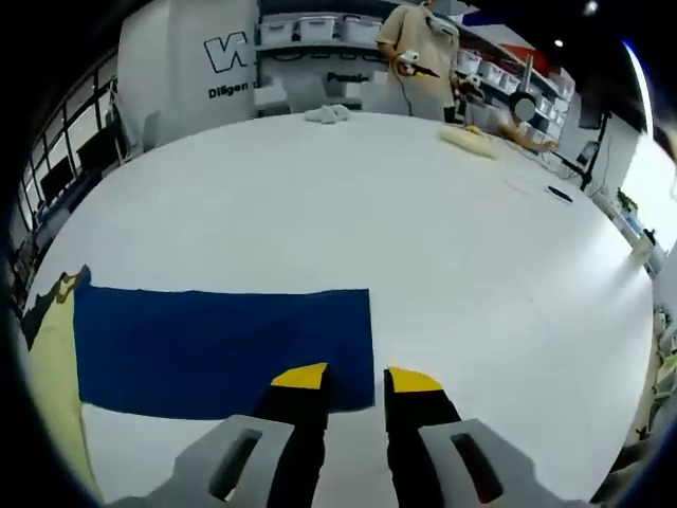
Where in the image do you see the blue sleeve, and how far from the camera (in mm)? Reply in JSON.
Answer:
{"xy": [222, 344], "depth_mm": 138}

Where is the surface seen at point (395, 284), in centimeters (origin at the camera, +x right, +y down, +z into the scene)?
(3.8, 1.7, 19.0)

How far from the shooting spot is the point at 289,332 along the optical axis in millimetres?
151

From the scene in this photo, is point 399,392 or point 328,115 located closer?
point 399,392

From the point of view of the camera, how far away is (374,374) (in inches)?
5.39

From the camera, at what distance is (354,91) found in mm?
1561

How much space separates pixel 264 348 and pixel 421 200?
26.3cm

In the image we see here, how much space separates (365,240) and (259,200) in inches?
6.09

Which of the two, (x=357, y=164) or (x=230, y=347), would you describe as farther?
(x=357, y=164)

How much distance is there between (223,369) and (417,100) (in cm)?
115.1

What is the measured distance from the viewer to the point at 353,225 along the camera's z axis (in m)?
0.241

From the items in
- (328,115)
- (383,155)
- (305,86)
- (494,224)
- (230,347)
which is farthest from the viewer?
(305,86)

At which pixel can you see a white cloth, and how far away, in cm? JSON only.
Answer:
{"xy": [326, 112], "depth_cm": 56.8}

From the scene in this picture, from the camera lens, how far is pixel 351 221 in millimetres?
246

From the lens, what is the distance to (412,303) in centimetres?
17.8

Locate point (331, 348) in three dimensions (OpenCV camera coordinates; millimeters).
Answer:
(-13, 58, 146)

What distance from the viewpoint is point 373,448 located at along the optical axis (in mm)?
102

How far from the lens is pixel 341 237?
22.7 centimetres

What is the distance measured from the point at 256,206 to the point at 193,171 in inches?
10.03
